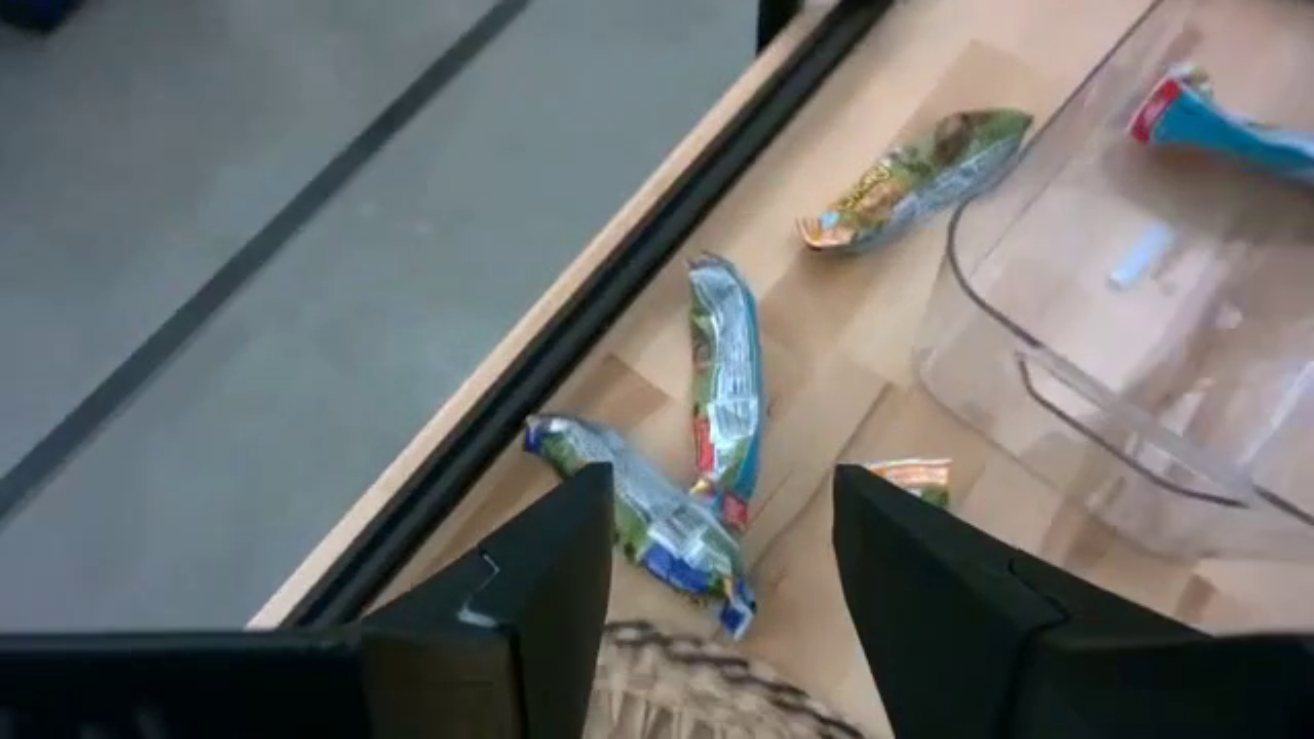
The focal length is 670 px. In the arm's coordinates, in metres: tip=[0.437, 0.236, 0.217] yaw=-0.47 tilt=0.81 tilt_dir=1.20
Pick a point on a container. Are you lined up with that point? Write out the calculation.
Container: at (1115, 339)
Where the gripper would land if lowered vertically: (736, 617)
Error right in the picture: about 0.185 m
Error up in the picture: about 0.122 m
Picture right, in the arm's axes = (cos(yaw), sin(yaw)) = (cos(-0.47), sin(-0.47)) = (0.892, -0.453)
Picture up, in the arm's axes = (-sin(yaw), cos(yaw)) = (0.453, 0.892)
Move = error right * picture right + error up * picture up = 0.185 * (0.892, -0.453) + 0.122 * (0.453, 0.892) = (0.220, 0.025) m
New position = tip + move = (0.437, 0.236) + (0.220, 0.025) = (0.657, 0.261) m
Distance to move = sqrt(0.220^2 + 0.025^2) = 0.221 m
Lined up (within 0.02 m)? 0.221 >= 0.02, so no
